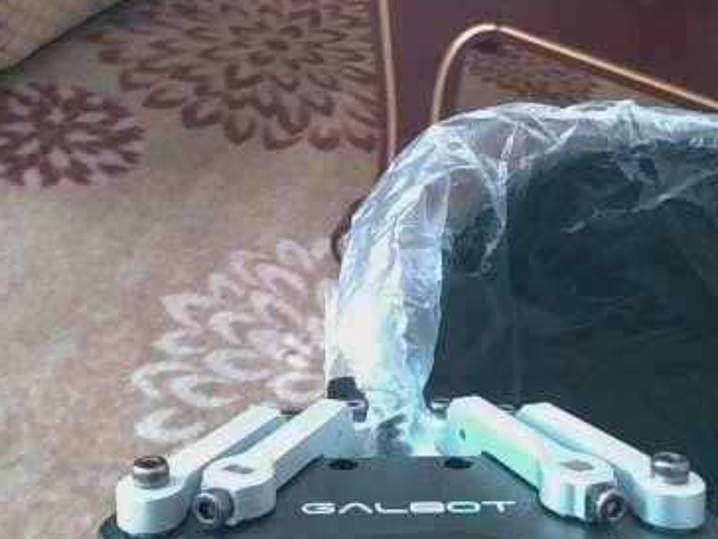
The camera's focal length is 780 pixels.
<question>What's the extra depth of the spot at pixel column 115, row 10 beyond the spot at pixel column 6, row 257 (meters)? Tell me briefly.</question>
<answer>Something like 0.41 m.</answer>
